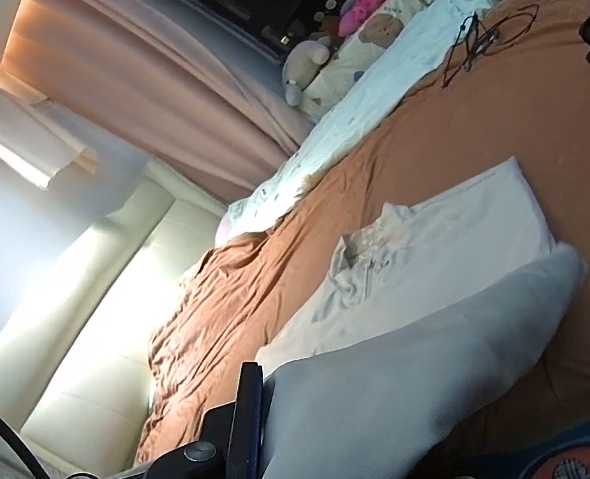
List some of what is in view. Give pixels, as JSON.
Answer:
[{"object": "headboard", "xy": [97, 328]}, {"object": "black cable", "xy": [480, 34]}]

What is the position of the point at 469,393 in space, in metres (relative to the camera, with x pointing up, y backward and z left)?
(-0.034, -0.080, -0.040)

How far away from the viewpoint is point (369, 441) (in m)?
0.07

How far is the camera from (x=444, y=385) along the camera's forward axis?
7.9 cm

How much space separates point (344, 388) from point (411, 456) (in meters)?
0.02

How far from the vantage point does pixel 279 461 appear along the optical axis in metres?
0.07

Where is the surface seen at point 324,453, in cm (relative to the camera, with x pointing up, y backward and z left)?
(-4.2, -7.1, -0.6)

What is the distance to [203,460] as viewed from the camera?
2.85 inches

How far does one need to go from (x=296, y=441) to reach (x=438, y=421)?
1.18 inches

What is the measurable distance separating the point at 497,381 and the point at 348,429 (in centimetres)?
4.2

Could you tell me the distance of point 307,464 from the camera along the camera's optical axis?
0.07 meters

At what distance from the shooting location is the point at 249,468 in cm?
7.3

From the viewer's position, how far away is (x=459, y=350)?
87 millimetres

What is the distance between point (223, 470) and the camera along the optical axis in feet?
0.24
